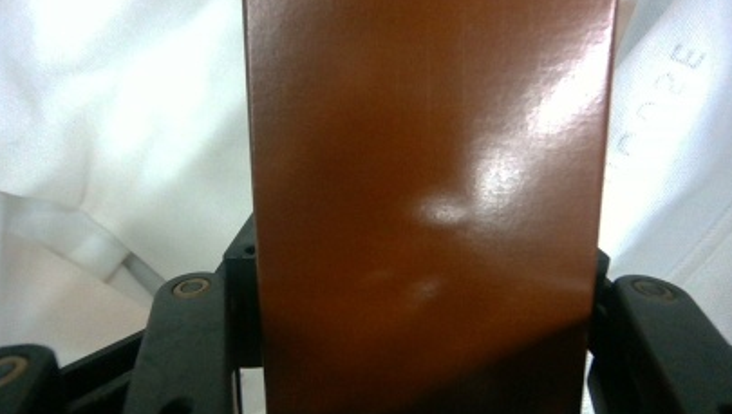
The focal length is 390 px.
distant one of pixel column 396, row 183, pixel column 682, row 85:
pixel column 682, row 85
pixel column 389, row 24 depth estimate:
6.2 cm
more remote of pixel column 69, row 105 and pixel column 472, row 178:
pixel column 69, row 105
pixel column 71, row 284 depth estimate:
15.9 cm
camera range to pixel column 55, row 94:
14.1 cm
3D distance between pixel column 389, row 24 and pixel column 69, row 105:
14.5 cm
